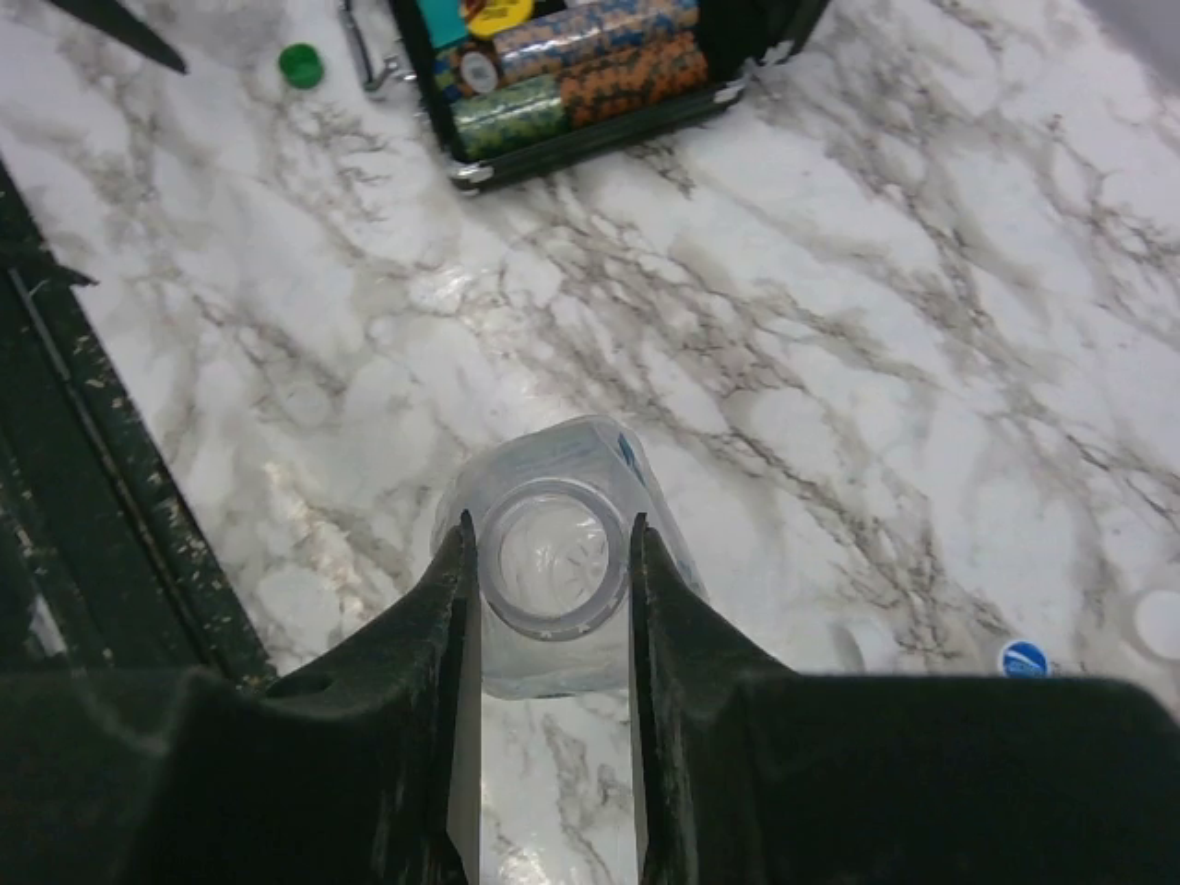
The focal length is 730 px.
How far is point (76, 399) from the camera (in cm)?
46.2
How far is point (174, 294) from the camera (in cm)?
47.8
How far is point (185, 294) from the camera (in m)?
0.48
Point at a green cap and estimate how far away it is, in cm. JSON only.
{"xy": [301, 65], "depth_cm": 50.8}
